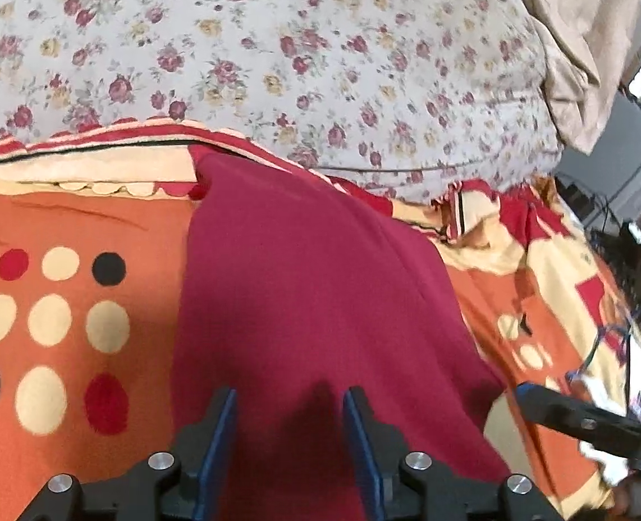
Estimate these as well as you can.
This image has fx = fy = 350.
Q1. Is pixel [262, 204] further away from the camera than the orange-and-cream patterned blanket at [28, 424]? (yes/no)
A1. Yes.

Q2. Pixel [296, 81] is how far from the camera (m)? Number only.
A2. 0.371

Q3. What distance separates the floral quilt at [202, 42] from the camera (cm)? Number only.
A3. 30.4

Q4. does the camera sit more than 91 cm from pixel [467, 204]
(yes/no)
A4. No.

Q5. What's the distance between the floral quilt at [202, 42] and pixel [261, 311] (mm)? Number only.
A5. 316

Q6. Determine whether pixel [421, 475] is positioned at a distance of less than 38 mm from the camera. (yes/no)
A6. No.

